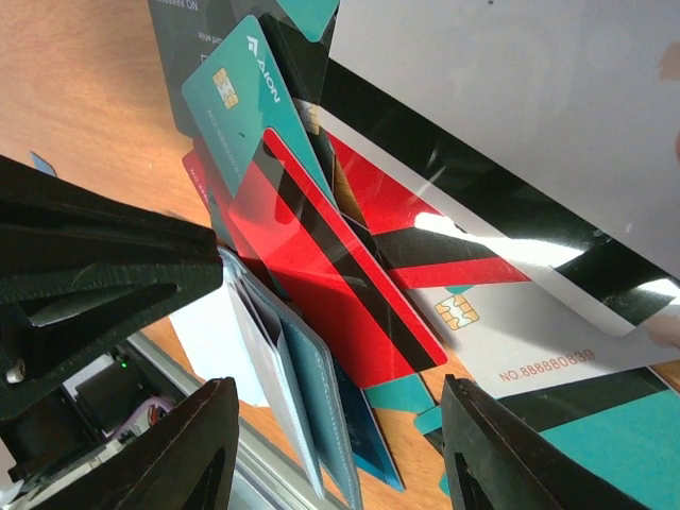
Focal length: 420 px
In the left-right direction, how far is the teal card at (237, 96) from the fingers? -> left by 3 cm
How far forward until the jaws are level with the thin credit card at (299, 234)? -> 6 cm
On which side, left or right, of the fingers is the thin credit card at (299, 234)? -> left
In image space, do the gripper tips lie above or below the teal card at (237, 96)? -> below
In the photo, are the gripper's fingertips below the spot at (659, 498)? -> no
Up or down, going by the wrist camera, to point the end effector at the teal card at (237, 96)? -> up
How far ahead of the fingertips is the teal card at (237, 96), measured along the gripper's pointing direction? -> 6 cm
